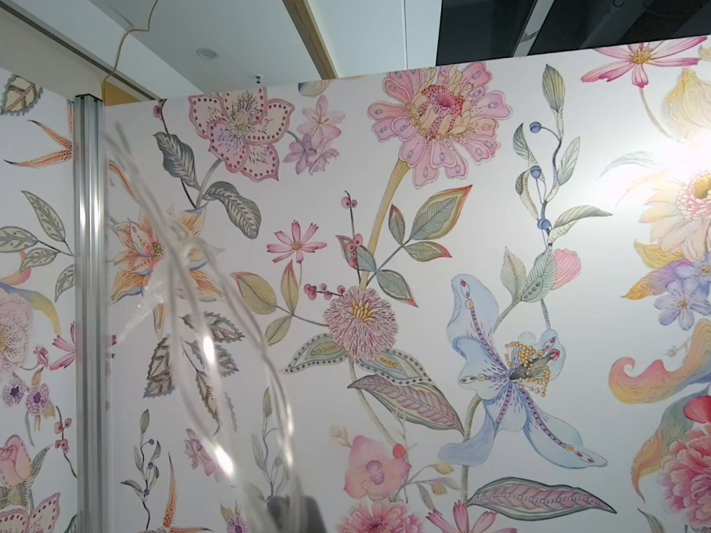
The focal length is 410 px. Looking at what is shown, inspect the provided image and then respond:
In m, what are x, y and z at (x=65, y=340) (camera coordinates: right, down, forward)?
(-0.462, 0.109, 0.584)

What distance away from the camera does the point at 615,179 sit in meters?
0.539

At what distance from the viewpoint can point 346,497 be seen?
0.575 metres

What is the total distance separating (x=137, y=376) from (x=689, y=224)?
0.768 metres

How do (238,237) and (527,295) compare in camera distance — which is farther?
(238,237)

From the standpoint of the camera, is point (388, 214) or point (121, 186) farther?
point (121, 186)

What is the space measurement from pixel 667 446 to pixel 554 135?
0.367 m

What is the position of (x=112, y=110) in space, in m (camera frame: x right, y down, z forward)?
(-0.394, -0.236, 0.624)

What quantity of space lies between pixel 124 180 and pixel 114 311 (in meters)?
0.202

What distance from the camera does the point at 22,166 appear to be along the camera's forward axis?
1.693ft

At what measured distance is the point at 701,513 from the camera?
1.712 ft

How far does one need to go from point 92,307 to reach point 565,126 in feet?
2.342

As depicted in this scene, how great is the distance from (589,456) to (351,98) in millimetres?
524

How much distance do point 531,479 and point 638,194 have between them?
347mm

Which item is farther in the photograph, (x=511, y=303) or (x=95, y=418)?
(x=95, y=418)

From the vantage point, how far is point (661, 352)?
0.530 metres

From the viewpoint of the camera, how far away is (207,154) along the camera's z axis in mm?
604

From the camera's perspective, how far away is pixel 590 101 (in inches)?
21.37

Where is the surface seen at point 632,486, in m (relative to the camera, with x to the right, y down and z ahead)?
(0.324, 0.248, 0.531)

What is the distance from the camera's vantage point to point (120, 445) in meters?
0.625

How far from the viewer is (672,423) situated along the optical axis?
0.528 m
